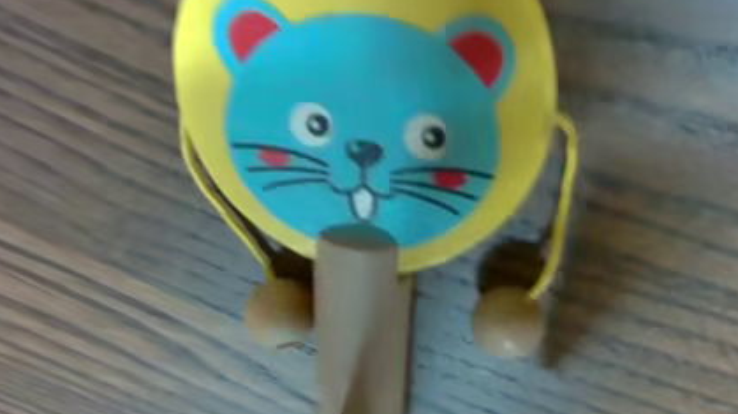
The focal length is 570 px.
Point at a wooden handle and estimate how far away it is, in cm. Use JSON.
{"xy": [361, 288], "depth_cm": 8.8}
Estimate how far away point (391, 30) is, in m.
0.069
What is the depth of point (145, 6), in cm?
8.2
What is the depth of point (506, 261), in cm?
9.8
